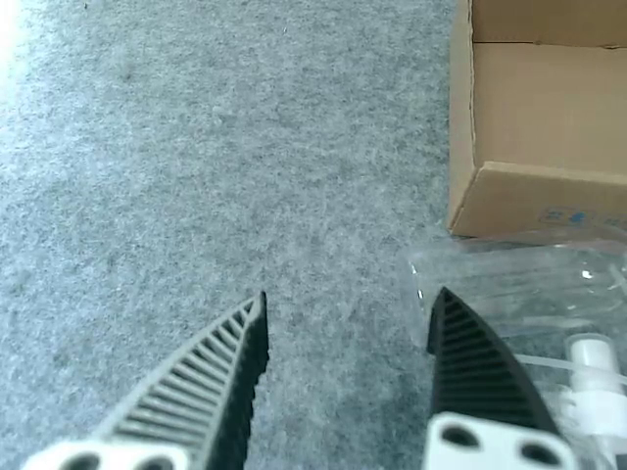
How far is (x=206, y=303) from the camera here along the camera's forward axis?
22.2 centimetres

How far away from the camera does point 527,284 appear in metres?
0.192

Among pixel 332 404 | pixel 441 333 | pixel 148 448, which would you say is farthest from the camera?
pixel 332 404

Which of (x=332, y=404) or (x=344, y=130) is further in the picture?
(x=344, y=130)

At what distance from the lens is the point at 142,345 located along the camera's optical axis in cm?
21.4

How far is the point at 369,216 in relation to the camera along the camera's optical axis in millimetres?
239

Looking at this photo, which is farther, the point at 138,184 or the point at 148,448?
the point at 138,184

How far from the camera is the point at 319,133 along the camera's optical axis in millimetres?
266

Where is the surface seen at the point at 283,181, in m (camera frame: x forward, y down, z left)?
(0.253, -0.034, 0.016)

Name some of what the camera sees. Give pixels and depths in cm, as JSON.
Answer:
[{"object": "box", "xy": [529, 117], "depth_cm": 26.4}]

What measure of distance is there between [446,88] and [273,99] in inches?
4.26

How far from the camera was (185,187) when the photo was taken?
0.255 metres

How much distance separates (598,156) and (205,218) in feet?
0.729

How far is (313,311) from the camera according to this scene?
0.216 m

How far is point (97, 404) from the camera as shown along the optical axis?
20.2 centimetres

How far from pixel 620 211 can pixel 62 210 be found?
0.927ft

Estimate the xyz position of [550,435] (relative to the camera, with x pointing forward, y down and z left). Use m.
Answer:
(0.076, 0.033, -0.041)

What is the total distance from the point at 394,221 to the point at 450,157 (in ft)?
0.169
